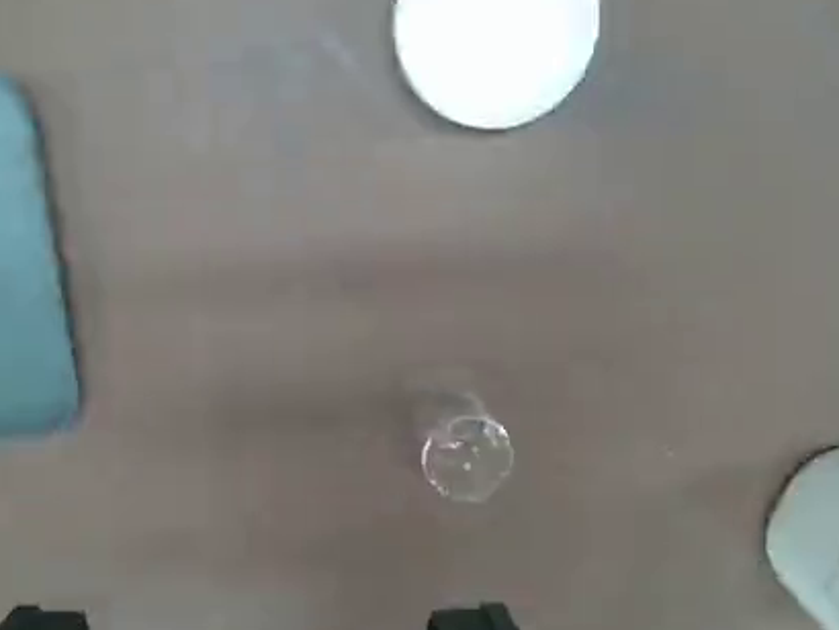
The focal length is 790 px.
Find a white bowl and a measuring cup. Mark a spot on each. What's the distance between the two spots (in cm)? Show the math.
White bowl: pixel (496, 17), depth ≈ 49.6 cm
Measuring cup: pixel (465, 459), depth ≈ 58.9 cm
Gap in the image plane ≈ 28.8 cm
Depth gap = 58.9 − 49.6 = 9.3 cm
Distance = √(gap in the image plane² + depth gap²) = √(28.8² + 9.3²) = 30.3 cm
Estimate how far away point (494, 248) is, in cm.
54.7
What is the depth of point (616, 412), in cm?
58.2
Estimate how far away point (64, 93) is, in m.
0.514
